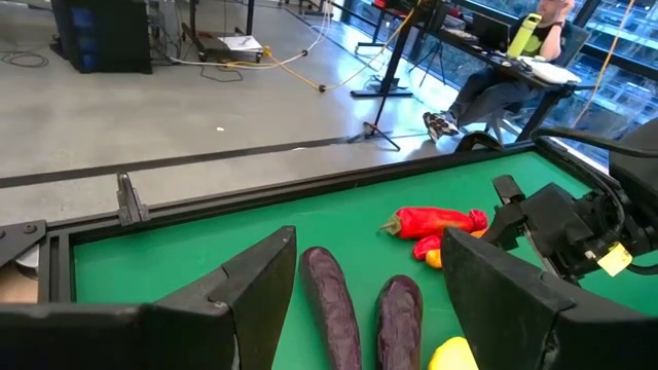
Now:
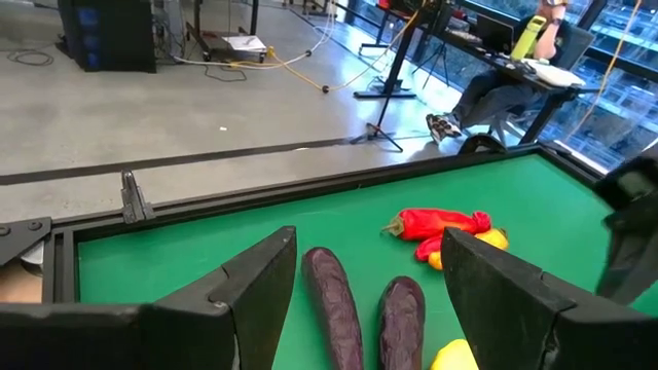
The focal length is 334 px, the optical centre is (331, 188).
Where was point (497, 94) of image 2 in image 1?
[493, 91]
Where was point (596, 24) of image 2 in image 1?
[591, 21]
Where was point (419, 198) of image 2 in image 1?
[416, 197]
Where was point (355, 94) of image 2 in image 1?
[351, 93]
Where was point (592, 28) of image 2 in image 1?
[587, 25]
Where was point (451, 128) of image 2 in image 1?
[449, 127]
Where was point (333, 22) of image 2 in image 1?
[329, 21]
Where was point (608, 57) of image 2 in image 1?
[603, 53]
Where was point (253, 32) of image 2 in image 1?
[249, 32]
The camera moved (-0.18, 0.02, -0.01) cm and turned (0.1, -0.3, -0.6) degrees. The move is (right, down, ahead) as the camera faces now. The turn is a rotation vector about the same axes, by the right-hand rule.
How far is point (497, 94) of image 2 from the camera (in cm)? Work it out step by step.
Match in image 1: (493, 91)
Lens distortion: small
Without the rotation = (493, 91) rotated by (-0.1, 0.3, 0.6) degrees = (496, 93)
Shift in x = 496 − 497 = -1 px, too small to triangulate
Estimated depth ≈ 222.2 cm
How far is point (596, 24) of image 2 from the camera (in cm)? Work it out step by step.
Match in image 1: (591, 21)
Lens distortion: small
Without the rotation = (591, 21) rotated by (-0.1, 0.3, 0.6) degrees = (595, 24)
Shift in x = 595 − 596 = -1 px, too small to triangulate
Estimated depth ≈ 236.4 cm
